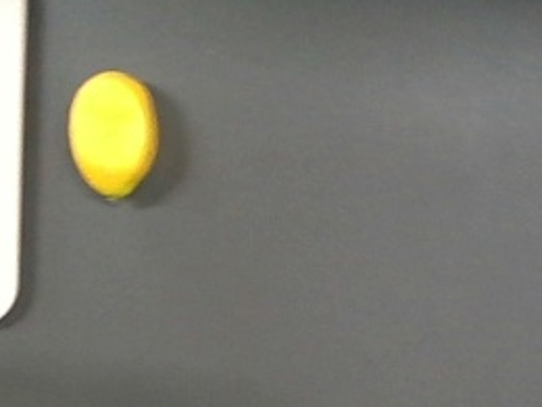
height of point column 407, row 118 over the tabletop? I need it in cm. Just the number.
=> 0.0
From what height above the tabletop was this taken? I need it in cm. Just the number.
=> 59.0
